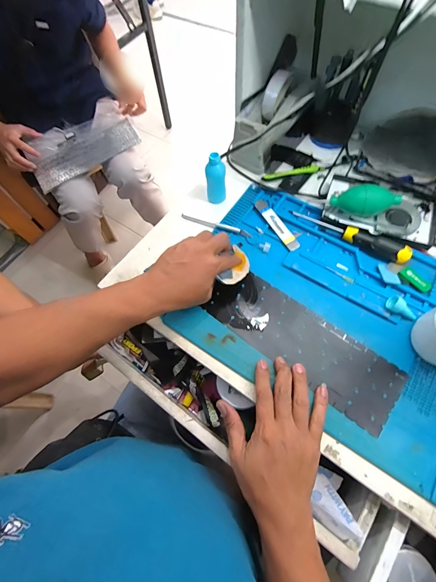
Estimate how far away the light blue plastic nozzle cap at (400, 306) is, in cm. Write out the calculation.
Opposite edges: (384, 304), (416, 317)
True size parallel to the image plane ≈ 5.0 cm
Size in pixels = sqrt((416 - 384)^2 + (317 - 304)^2) = 35 px
Focal length ≈ 290 px
Depth = focal length * true size / size in pixels = 290 * 5.0 / 35 = 41.4 cm
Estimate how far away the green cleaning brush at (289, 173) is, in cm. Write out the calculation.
Opposite edges: (262, 180), (324, 167)
True size parallel to the image plane ≈ 12.0 cm
Size in pixels = sqrt((324 - 262)^2 + (180 - 167)^2) = 63 px
Depth = focal length * true size / size in pixels = 290 * 12.0 / 63 = 55.2 cm
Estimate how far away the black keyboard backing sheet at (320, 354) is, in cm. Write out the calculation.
Opposite edges: (214, 283), (393, 408)
True size parallel to the image plane ≈ 32.0 cm
Size in pixels = sqrt((393 - 214)^2 + (408 - 283)^2) = 218 px
Depth = focal length * true size / size in pixels = 290 * 32.0 / 218 = 42.6 cm
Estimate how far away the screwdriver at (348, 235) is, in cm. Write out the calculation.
Opposite edges: (291, 212), (412, 255)
True size parallel to the image plane ≈ 21.3 cm
Size in pixels = sqrt((412 - 291)^2 + (255 - 212)^2) = 128 px
Depth = focal length * true size / size in pixels = 290 * 21.3 / 128 = 48.3 cm
